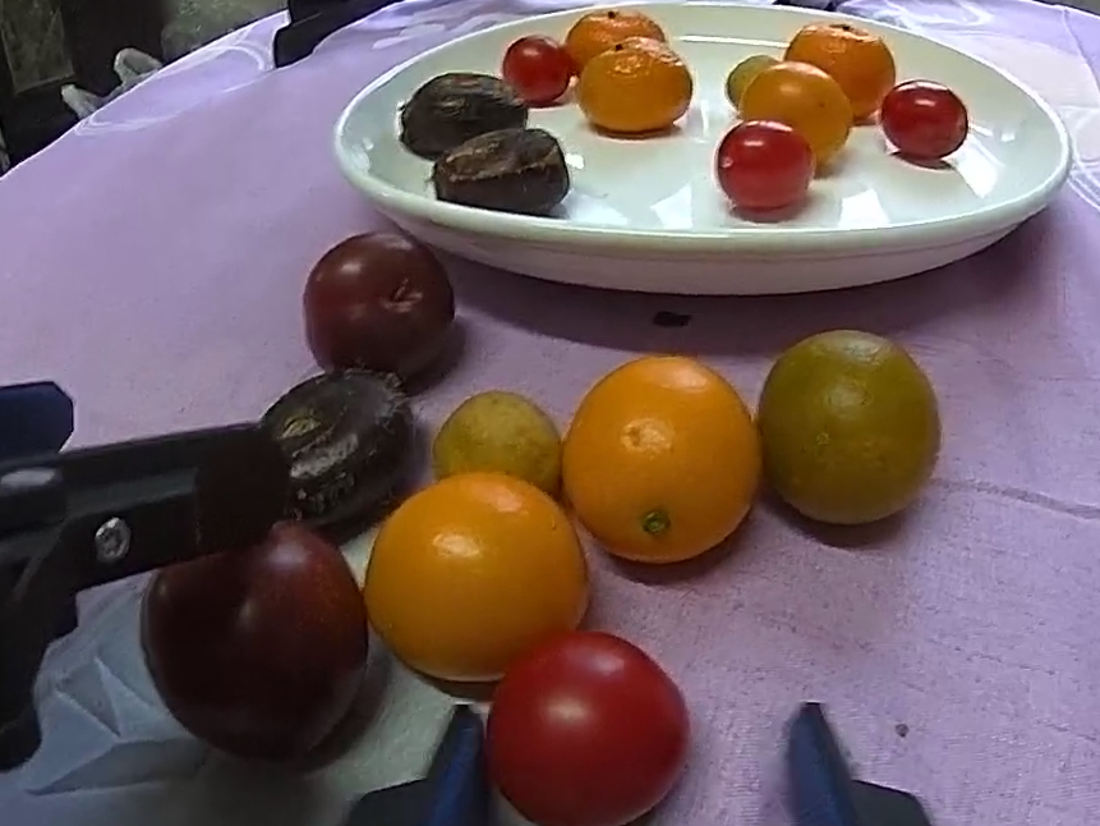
the red tomato at pixel 583,719 - width: 3.0 centimetres
the smooth orange citrus fruit at pixel 661,443 - width: 3.5 centimetres
which nearer the smooth orange citrus fruit at pixel 661,443 vs the white oval plate: the smooth orange citrus fruit
the dark fruit at pixel 256,638 z distance from camera: 11.2 centimetres
